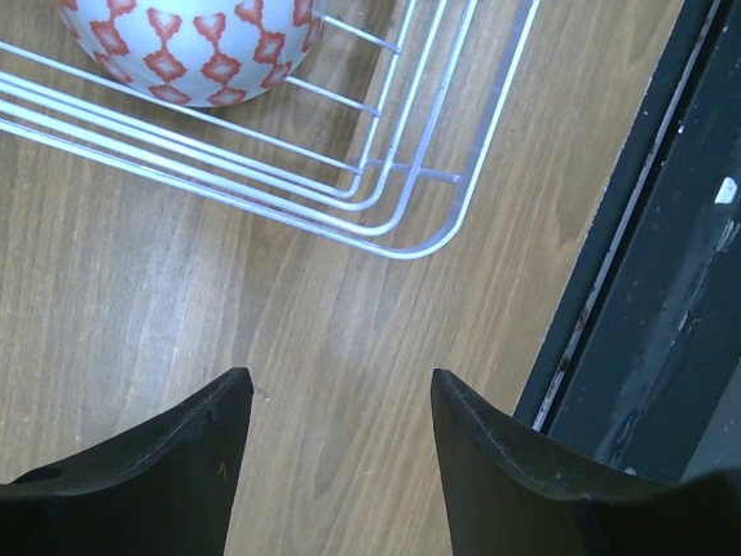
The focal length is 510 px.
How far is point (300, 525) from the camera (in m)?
0.33
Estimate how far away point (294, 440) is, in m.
0.31
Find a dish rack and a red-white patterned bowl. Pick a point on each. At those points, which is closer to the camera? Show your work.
Dish rack: at (379, 190), depth ~ 22.8 cm
Red-white patterned bowl: at (190, 52), depth ~ 18.3 cm
Compare the depths: 18.3 < 22.8
Closer: red-white patterned bowl
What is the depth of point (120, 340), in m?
0.27
